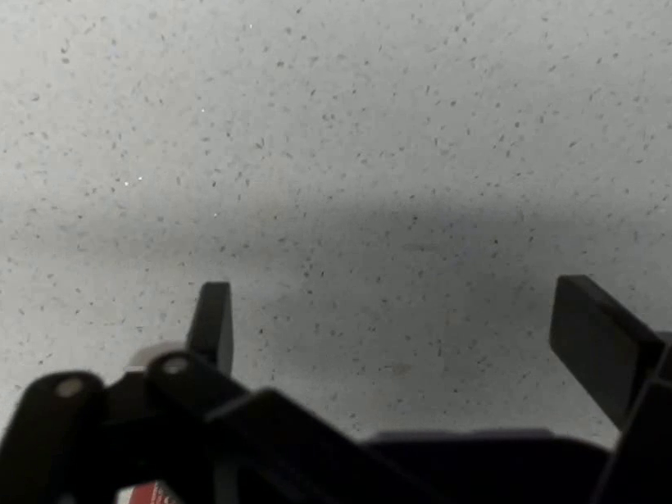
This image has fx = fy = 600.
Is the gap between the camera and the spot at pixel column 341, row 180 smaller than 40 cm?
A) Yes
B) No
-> A
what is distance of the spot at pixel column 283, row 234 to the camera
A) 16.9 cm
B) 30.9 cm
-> B
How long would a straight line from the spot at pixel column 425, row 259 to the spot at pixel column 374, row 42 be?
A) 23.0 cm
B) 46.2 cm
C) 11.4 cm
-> C
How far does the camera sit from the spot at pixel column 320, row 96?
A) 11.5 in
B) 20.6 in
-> A
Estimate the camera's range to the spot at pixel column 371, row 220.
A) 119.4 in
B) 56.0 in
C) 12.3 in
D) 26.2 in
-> C
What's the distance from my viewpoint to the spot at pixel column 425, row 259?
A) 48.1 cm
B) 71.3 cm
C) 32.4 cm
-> C
